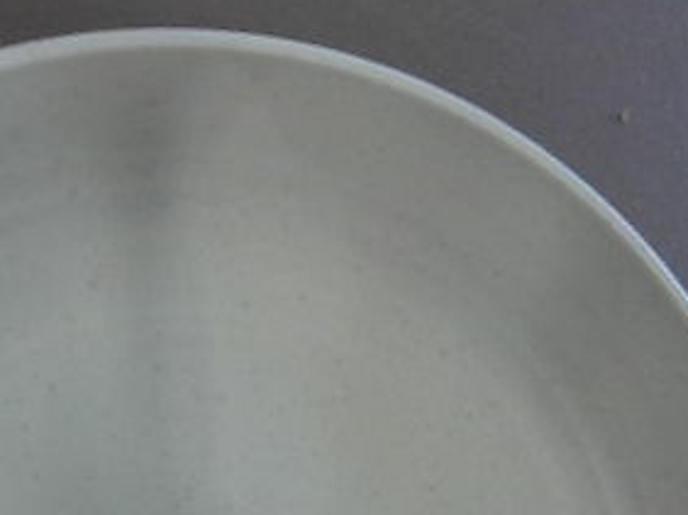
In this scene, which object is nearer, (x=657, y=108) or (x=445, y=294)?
(x=445, y=294)

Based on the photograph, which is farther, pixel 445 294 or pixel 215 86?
pixel 445 294

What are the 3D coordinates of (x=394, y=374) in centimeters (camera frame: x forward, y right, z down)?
(19.0, 0.8, 2.0)

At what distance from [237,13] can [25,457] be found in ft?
0.276

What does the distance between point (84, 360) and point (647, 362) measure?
92 mm

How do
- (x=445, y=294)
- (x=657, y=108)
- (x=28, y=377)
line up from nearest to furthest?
(x=28, y=377) < (x=445, y=294) < (x=657, y=108)

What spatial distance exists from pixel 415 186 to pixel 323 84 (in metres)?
0.023

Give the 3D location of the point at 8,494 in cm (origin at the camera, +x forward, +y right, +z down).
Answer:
(16.6, -5.1, 3.6)

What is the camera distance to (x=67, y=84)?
0.161 m

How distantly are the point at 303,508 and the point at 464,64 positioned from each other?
8.7 centimetres

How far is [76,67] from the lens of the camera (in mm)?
161

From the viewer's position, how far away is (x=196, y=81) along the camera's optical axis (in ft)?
0.554

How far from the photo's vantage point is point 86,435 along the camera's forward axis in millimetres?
172

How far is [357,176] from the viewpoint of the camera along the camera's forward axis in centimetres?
18.3

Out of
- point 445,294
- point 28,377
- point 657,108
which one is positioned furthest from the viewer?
point 657,108

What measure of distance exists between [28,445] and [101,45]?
0.060 m

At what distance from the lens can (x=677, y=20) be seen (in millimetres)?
233

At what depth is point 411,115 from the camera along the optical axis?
0.585ft

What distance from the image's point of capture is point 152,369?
6.95 inches

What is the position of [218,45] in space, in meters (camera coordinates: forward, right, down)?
(0.167, -0.018, -0.031)

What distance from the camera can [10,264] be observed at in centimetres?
16.6

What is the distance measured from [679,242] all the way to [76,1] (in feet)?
0.402

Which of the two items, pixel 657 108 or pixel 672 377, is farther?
pixel 657 108
